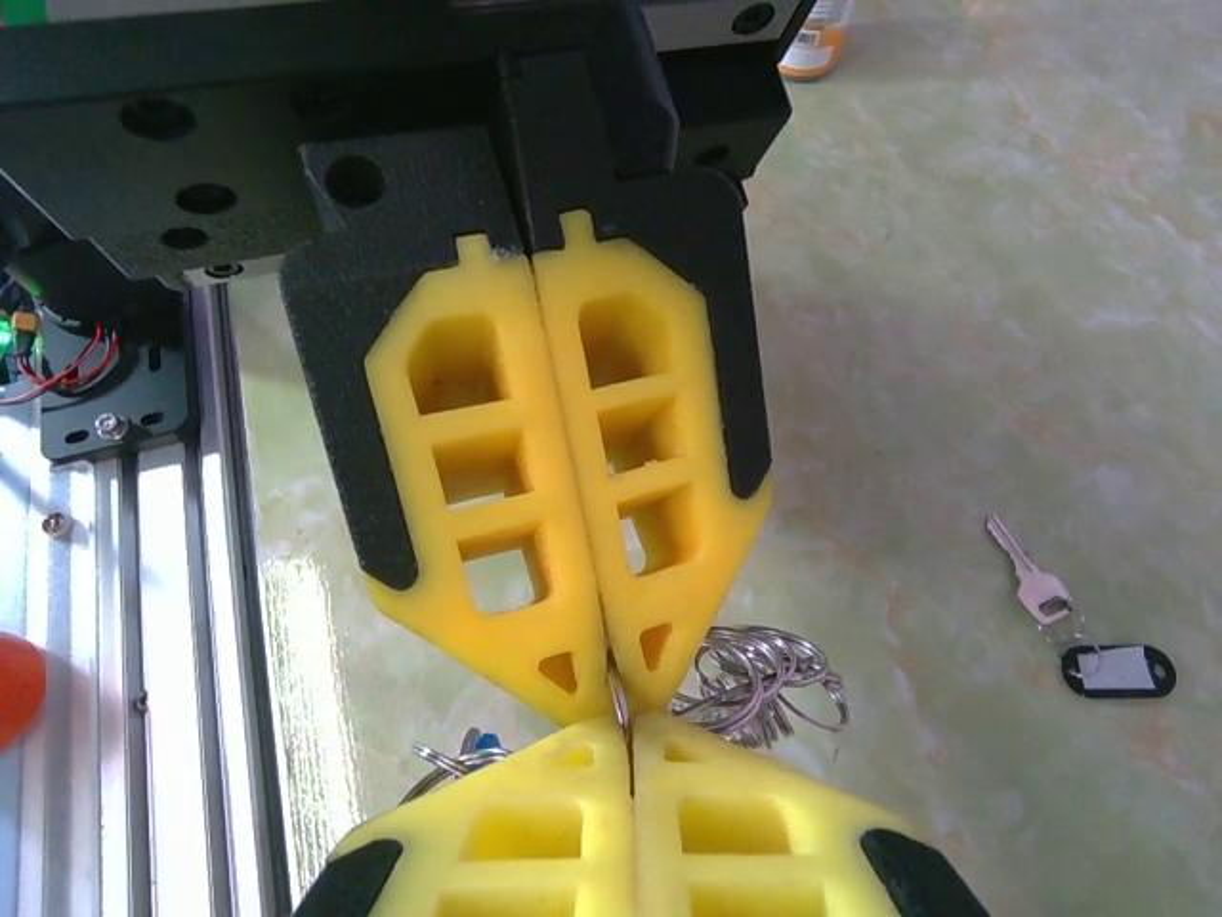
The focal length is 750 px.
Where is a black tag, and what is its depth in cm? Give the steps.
Location: (1131, 669)
Endpoints: (1062, 671), (1175, 671)
Apparent size = 1175 − 1062 = 113 px
Physical size ≈ 4.9 cm
Depth = focal length × physical size / apparent size = 750 × 4.9 / 113 = 32.5 cm
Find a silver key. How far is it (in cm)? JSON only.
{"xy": [1045, 597], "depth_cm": 33.0}
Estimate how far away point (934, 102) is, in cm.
46.1
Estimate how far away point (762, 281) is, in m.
0.404
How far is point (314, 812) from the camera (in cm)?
29.5
